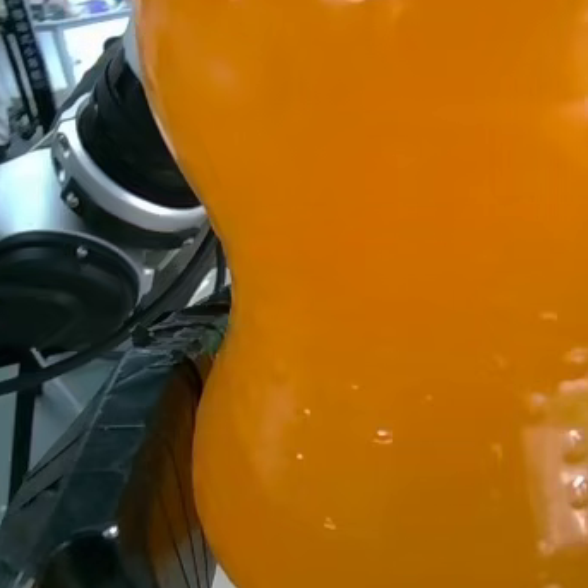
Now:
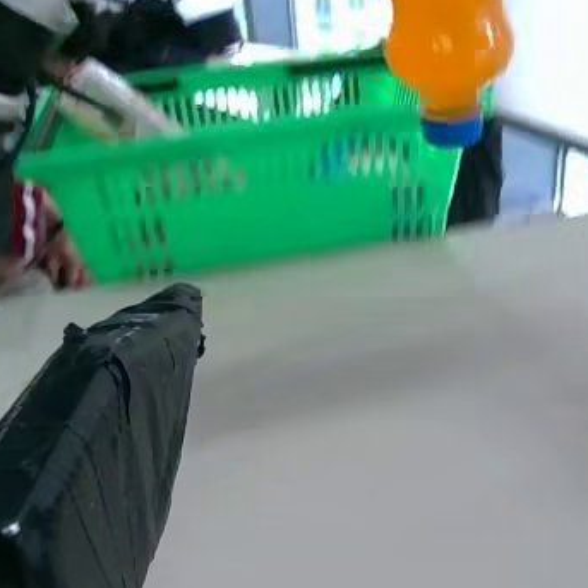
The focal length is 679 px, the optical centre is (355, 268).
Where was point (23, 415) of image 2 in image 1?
on the gripper
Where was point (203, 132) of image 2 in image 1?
hidden
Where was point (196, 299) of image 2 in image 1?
on the gripper
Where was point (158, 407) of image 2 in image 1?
on the gripper
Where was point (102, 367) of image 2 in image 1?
on the gripper
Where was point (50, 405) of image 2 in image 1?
on the gripper
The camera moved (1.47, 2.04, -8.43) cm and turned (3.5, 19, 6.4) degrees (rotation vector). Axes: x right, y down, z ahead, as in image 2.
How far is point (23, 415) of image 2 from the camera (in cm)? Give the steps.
Match in image 1: it moves with the camera, so can't triangulate
Depth: about 6.5 cm
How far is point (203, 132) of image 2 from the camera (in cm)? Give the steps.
Match in image 1: hidden, so can't triangulate
Depth: about 55.7 cm
